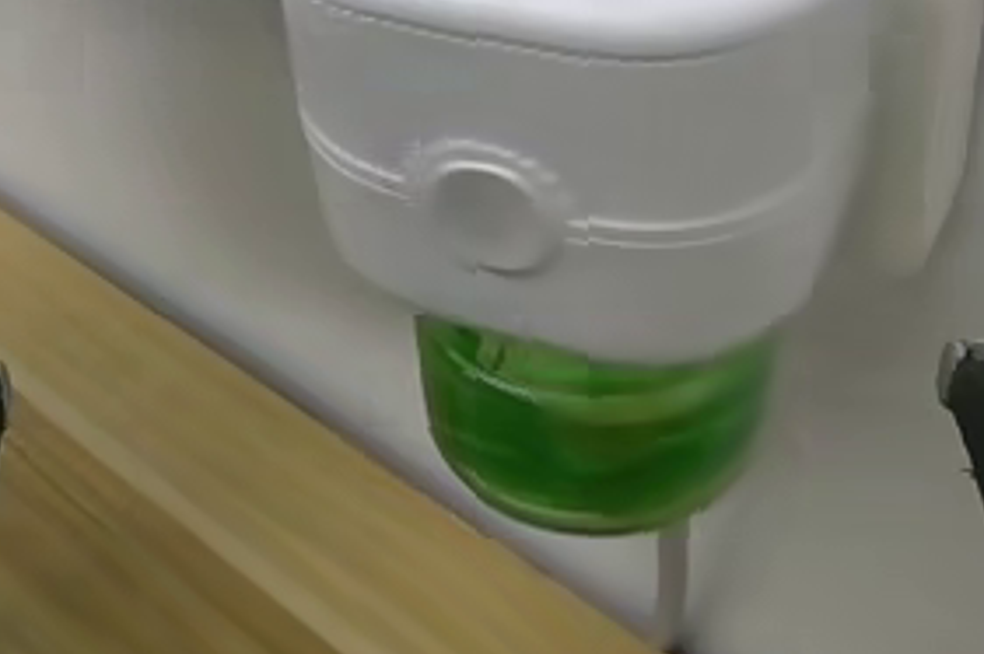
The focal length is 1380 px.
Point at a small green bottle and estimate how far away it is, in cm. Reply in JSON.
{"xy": [569, 442], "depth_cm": 16.3}
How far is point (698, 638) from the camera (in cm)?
35.7
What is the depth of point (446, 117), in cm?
12.1
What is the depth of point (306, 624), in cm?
37.3
